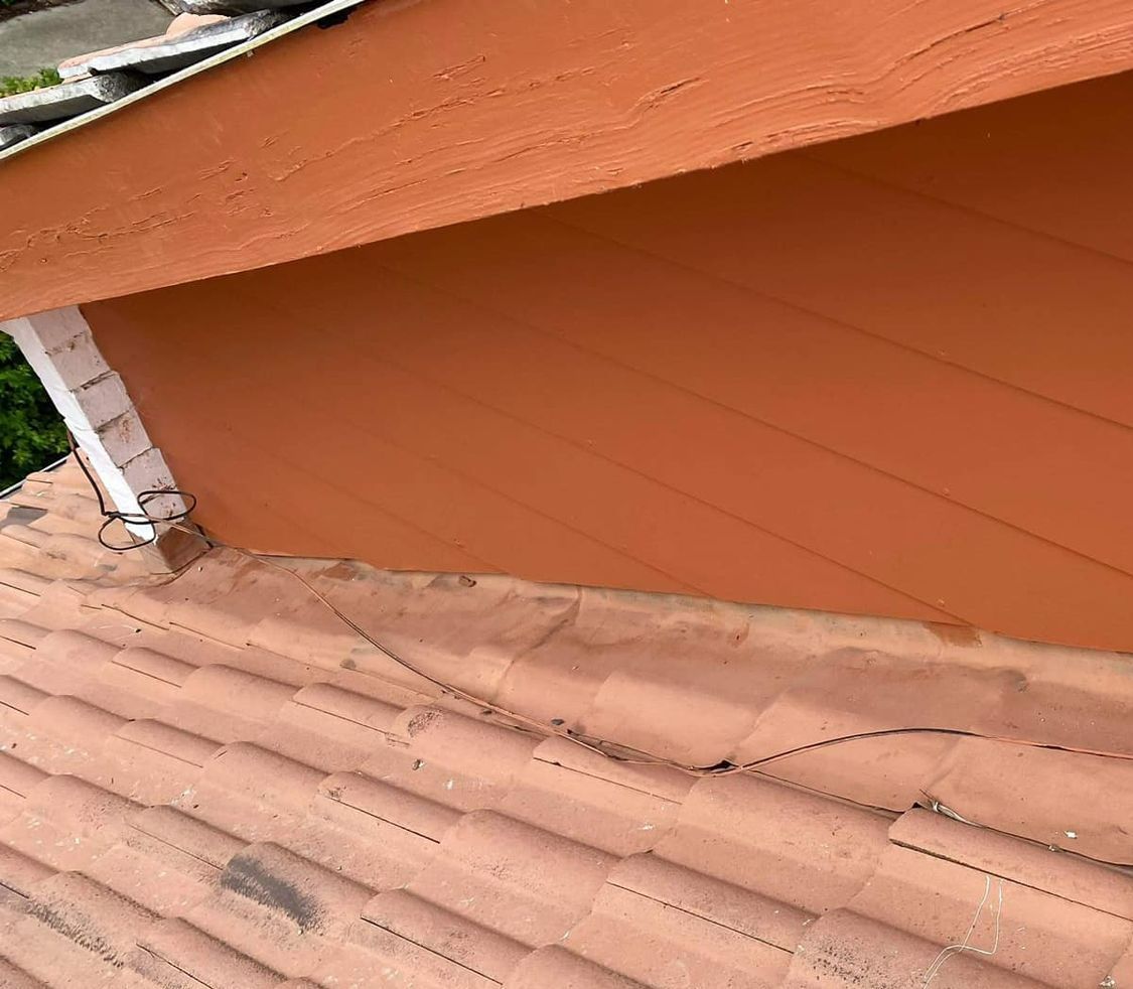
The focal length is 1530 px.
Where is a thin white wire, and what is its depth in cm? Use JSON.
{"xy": [969, 935], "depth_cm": 191.5}
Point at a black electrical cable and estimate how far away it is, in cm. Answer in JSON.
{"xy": [133, 516], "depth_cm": 380.8}
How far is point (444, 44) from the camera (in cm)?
167.4
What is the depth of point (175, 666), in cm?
332.0
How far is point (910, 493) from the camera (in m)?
2.280
